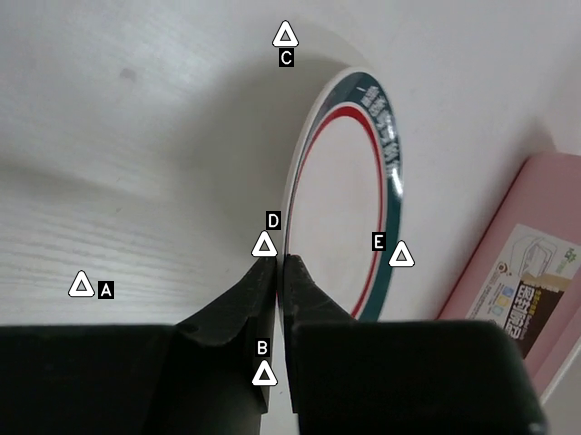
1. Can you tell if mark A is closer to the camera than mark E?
yes
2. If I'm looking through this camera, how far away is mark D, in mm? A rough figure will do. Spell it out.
two hundred sixteen millimetres
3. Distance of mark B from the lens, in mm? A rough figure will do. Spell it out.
ninety-nine millimetres
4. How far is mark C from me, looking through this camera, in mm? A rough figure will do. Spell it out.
one hundred sixty-seven millimetres
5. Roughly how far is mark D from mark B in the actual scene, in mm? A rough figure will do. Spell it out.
one hundred twenty-one millimetres
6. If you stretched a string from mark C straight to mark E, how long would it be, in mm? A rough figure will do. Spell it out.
two hundred forty-three millimetres
